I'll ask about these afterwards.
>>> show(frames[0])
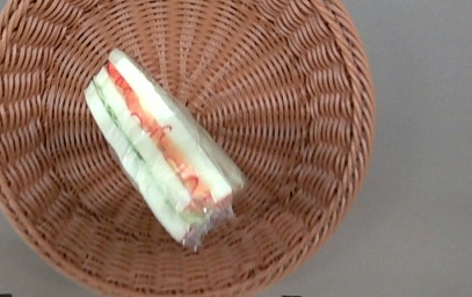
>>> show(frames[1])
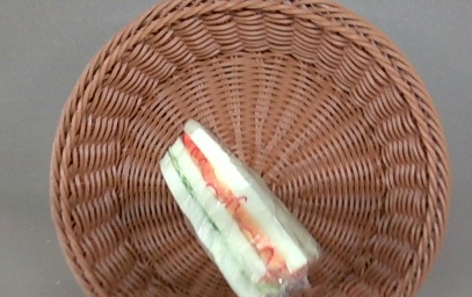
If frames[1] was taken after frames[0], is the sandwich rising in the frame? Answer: No.
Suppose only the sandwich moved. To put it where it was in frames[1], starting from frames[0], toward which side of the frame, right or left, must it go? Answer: Right.
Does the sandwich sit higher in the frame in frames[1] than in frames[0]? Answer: No.
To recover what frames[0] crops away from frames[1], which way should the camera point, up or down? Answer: Up.
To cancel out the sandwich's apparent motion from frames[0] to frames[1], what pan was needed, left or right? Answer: Right.
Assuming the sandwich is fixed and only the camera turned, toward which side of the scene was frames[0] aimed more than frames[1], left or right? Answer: Right.
